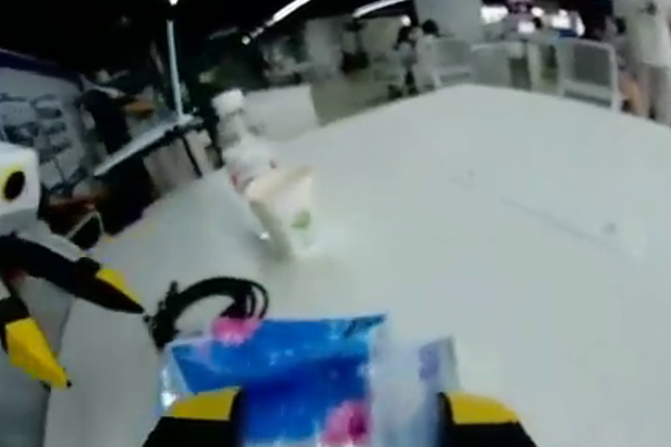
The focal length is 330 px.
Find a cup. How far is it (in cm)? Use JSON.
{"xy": [281, 195], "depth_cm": 28.4}
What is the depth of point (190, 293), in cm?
31.3
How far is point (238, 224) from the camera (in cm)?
44.2
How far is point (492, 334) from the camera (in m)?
0.201
